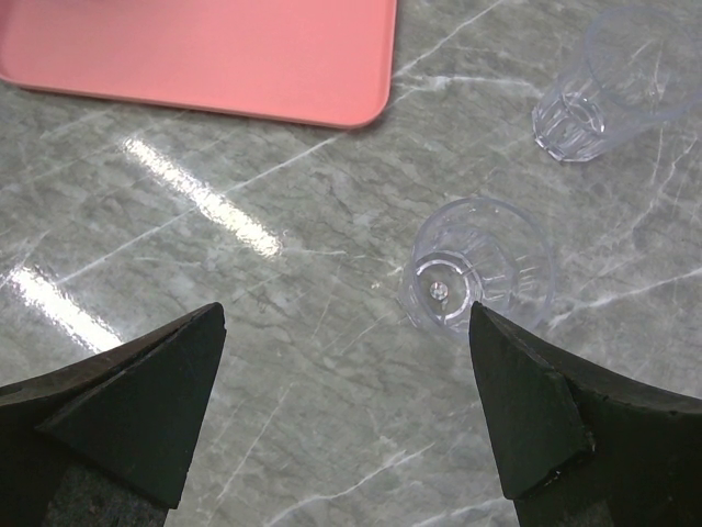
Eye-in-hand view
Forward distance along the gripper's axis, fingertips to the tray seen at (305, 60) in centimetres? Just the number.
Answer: 26.8
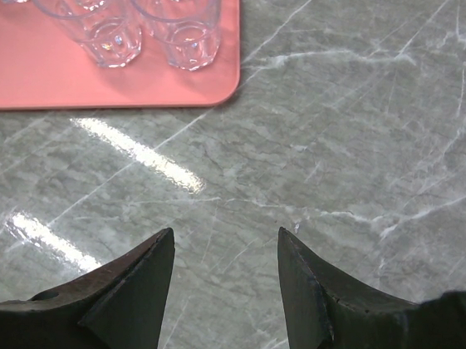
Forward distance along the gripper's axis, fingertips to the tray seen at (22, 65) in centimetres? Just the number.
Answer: 26.5
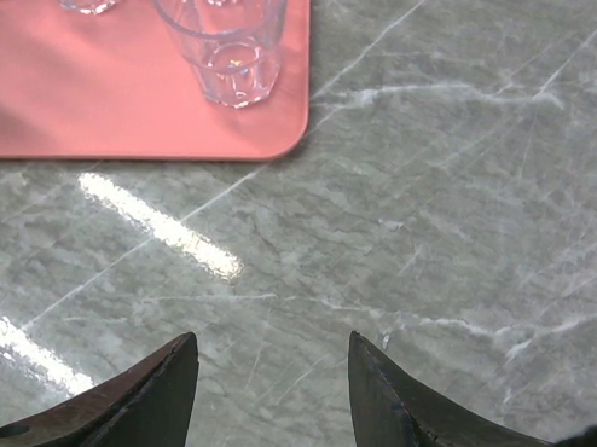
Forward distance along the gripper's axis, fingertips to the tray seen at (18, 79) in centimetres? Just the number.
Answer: 27.6
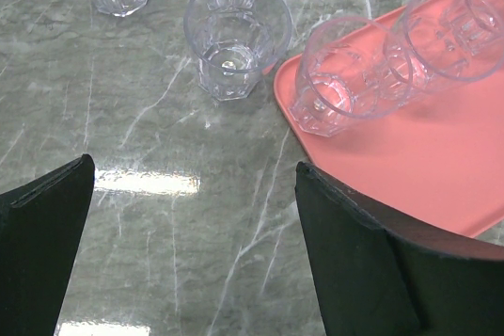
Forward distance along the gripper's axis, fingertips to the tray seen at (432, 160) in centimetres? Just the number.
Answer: 11.7
